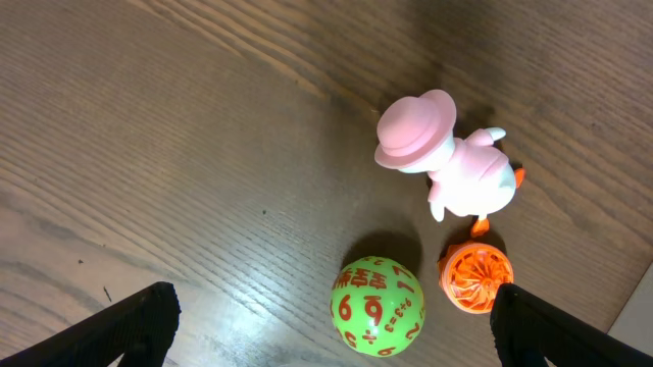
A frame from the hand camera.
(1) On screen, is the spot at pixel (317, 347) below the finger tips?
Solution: Yes.
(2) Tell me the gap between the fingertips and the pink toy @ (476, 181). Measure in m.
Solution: 0.166 metres.
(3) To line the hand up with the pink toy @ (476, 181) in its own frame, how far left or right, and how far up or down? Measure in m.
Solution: Right 0.101 metres; down 0.025 metres.
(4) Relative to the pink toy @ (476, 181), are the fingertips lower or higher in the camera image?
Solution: Lower.
